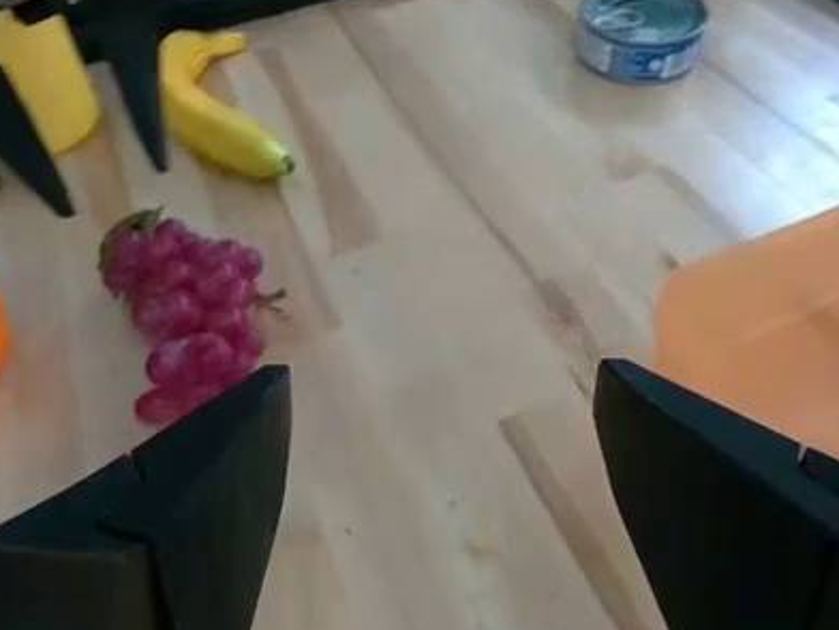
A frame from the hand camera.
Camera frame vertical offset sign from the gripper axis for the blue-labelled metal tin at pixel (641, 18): up
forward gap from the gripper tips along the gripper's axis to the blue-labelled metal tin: 16 inches
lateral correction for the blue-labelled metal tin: right: 6 inches
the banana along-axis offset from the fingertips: 13 inches
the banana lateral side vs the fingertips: left
